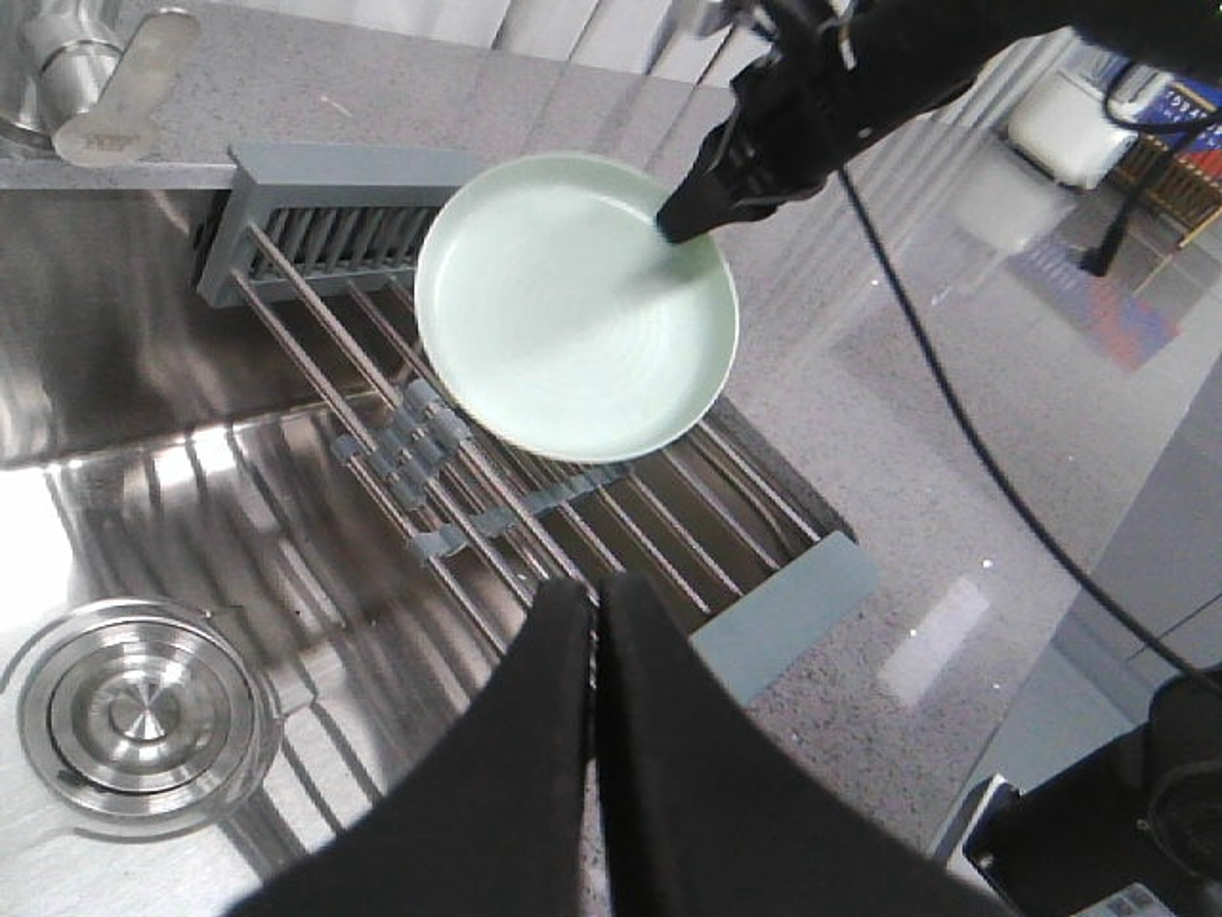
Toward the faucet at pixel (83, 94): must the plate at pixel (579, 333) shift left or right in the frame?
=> left
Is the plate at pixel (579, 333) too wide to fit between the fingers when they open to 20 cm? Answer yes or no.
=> no
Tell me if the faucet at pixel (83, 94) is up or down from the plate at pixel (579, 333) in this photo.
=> up
